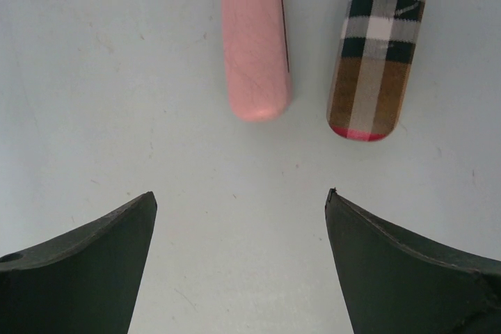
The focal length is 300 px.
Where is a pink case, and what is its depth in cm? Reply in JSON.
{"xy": [253, 17], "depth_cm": 28.2}
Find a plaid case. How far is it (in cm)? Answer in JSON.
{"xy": [382, 22], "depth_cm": 24.2}
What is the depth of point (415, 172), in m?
0.27
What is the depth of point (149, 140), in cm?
36.9
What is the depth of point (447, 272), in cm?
6.2
